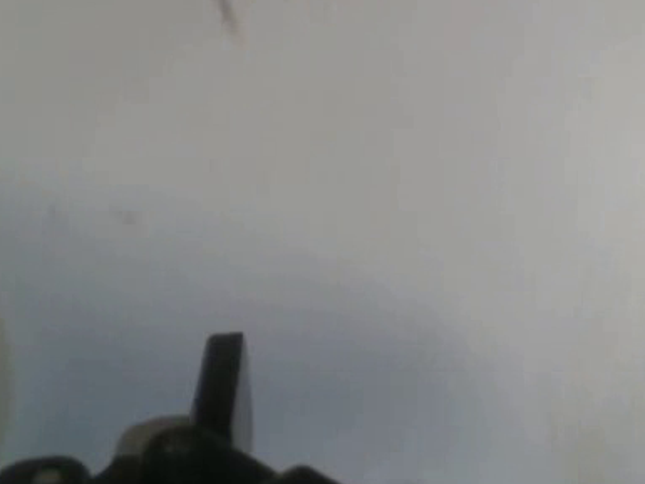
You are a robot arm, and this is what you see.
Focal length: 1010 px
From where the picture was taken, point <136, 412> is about 367mm away.
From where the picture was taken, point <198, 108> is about 364mm away.
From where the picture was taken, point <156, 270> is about 366mm away.
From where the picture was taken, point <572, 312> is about 357mm away.
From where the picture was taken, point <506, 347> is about 359mm away.
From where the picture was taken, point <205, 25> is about 364mm away.
